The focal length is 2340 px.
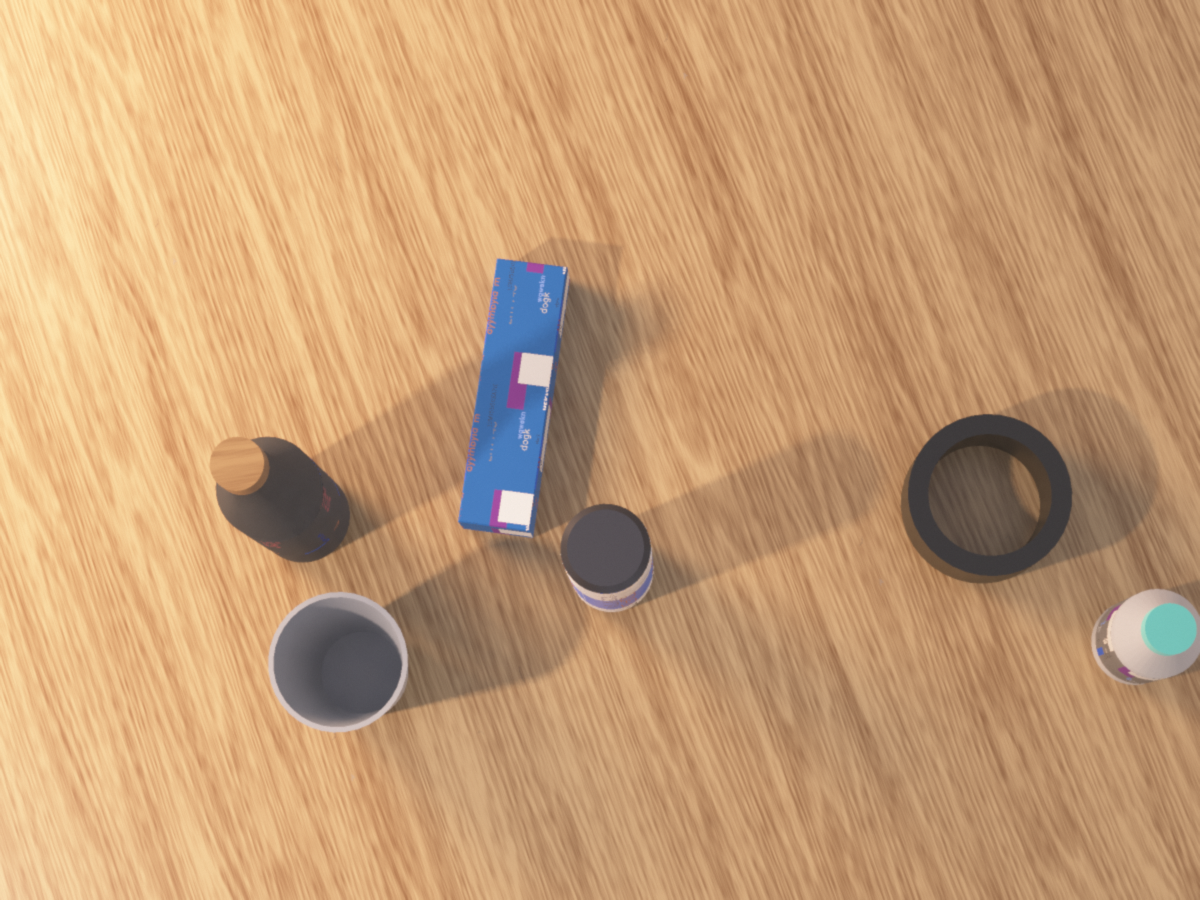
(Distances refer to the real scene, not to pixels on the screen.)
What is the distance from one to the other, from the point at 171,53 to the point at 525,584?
1.404 ft

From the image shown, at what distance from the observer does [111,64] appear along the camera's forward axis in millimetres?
1561

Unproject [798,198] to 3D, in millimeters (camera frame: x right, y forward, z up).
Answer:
(130, 1531, 164)

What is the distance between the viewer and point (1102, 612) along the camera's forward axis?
1483 mm

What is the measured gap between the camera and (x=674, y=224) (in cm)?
153.1

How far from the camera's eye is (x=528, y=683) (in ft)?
4.884

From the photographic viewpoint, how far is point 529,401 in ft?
4.851

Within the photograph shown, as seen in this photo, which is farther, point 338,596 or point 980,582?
point 980,582

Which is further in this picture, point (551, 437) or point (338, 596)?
point (551, 437)

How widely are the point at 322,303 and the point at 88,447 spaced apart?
178 mm

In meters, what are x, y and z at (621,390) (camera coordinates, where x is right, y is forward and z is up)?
(0.014, 1.515, 0.038)

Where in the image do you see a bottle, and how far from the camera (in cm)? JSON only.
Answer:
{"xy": [279, 497], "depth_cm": 133.7}

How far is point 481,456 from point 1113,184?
1.471 ft

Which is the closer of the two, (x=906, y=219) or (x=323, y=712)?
(x=323, y=712)

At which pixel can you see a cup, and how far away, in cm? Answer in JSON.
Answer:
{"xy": [338, 662], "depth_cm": 149.1}

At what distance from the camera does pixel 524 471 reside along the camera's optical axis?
1.472 m

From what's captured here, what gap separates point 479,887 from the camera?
147.0cm

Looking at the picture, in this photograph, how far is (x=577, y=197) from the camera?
1536 mm

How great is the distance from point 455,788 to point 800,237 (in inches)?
16.50
